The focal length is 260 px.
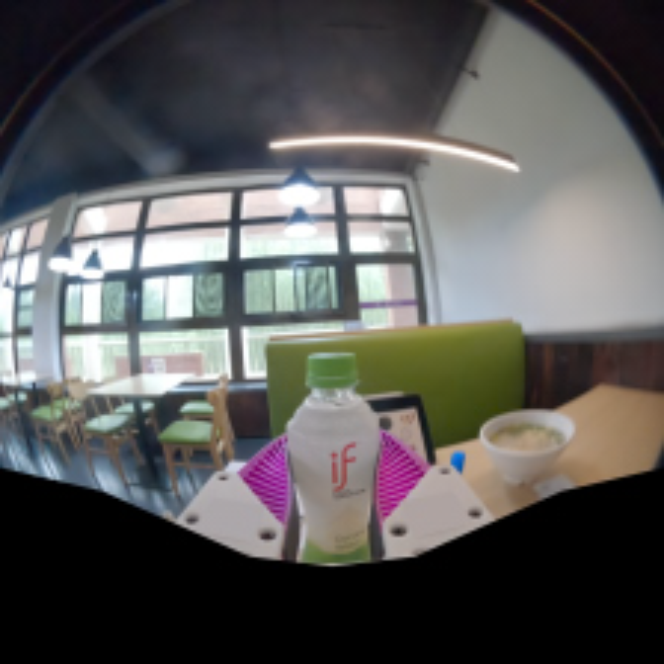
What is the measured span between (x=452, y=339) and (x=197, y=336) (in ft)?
8.853

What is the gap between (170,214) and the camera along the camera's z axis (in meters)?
2.610

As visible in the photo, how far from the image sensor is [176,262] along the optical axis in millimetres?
2662

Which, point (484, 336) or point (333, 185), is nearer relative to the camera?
point (484, 336)

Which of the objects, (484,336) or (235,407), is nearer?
(484,336)

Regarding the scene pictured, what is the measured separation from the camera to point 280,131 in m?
2.161

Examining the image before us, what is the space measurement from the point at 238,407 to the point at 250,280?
57.07 inches

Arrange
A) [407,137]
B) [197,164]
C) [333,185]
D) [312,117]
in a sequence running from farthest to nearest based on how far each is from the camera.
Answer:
1. [333,185]
2. [197,164]
3. [312,117]
4. [407,137]

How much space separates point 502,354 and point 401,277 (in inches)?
87.16

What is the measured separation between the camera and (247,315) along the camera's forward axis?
2886mm

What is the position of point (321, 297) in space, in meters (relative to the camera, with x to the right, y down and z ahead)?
(-0.125, -0.389, 3.033)

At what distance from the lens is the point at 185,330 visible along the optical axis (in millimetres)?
2706

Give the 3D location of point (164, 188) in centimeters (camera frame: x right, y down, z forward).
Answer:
(-216.4, -184.1, 241.5)

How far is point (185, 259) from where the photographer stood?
8.836 ft

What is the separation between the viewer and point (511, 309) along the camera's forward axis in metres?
1.551

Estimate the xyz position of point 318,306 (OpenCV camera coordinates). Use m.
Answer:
(-0.159, -0.283, 3.026)

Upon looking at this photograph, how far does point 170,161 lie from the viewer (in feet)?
6.999

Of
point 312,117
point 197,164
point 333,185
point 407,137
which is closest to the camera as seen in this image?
point 407,137

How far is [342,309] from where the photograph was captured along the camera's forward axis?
3038 mm

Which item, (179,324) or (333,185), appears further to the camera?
(333,185)

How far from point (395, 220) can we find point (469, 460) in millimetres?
3283

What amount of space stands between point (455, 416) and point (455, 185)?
84.02 inches

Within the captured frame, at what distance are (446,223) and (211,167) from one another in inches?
113.14
